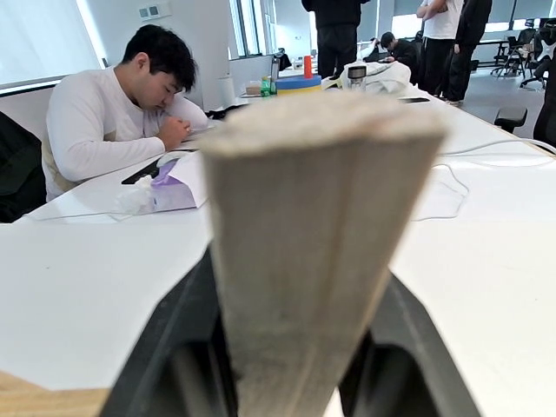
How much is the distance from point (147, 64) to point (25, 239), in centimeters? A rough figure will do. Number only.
70
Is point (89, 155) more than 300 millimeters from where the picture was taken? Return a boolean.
True
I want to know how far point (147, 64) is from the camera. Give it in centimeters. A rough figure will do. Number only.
90
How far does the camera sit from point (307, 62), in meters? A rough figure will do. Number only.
0.47
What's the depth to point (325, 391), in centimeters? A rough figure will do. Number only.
7
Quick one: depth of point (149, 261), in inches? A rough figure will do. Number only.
16
